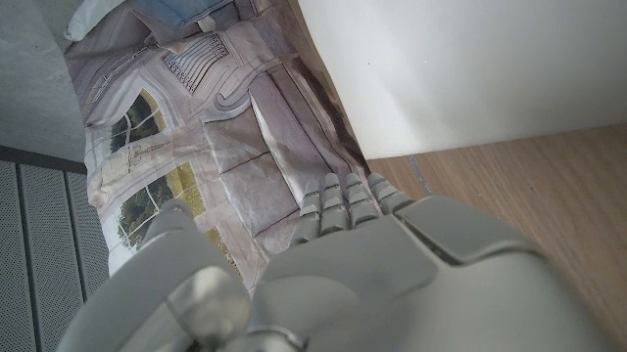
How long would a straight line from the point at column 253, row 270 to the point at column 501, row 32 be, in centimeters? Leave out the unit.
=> 58.2
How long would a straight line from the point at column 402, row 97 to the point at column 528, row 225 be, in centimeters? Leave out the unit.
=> 15.6
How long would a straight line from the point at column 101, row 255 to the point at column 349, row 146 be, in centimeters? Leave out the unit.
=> 147.1
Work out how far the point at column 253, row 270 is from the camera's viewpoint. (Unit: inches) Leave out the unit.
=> 22.1
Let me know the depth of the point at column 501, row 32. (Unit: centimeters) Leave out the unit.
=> 12.1
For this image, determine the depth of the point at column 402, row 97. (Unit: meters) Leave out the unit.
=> 0.246
